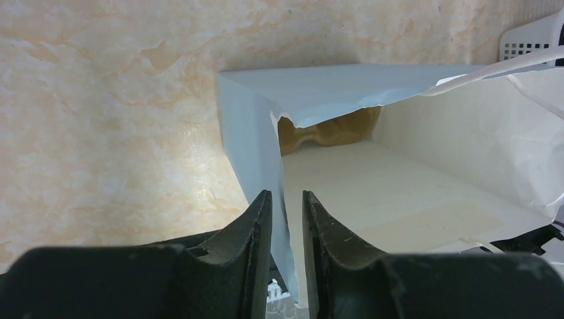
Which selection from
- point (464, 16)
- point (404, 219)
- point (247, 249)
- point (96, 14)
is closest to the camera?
point (247, 249)

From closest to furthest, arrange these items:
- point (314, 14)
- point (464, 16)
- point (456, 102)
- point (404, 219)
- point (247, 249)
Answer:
point (247, 249) < point (404, 219) < point (456, 102) < point (314, 14) < point (464, 16)

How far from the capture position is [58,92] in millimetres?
308

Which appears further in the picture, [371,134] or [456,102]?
[371,134]

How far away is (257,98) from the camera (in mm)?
168

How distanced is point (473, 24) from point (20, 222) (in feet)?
2.279

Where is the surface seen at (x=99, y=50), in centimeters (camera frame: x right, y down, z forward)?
(-20.3, -11.9, 30.8)

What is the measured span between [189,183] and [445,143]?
313mm

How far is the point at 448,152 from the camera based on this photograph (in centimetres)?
28.8

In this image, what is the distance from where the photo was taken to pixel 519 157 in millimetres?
228

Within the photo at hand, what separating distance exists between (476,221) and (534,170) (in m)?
0.060

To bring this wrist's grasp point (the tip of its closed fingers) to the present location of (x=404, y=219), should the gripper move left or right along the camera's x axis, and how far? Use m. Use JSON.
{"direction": "right", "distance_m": 0.097}

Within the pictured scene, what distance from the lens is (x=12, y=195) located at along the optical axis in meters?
0.325

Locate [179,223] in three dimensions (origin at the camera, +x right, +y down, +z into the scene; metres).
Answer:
(-0.150, 0.090, 0.403)

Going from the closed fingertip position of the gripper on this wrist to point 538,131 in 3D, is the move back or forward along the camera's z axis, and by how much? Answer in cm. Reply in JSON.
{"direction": "forward", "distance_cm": 6.5}

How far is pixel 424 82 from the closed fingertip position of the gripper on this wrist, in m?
0.102

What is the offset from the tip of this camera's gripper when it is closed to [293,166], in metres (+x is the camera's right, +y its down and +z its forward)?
(0.009, -0.011, 0.221)

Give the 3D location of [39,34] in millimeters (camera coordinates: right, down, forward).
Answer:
(-250, -127, 287)

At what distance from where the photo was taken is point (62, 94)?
1.016 feet

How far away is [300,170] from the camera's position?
0.354m

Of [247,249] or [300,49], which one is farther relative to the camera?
[300,49]

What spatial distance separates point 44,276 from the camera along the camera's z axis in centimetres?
3.1

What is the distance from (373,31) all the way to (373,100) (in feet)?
1.050

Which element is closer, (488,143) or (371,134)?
(488,143)

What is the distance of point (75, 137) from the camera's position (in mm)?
327

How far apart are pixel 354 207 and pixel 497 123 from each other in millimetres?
139

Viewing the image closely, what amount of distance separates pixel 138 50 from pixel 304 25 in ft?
0.669
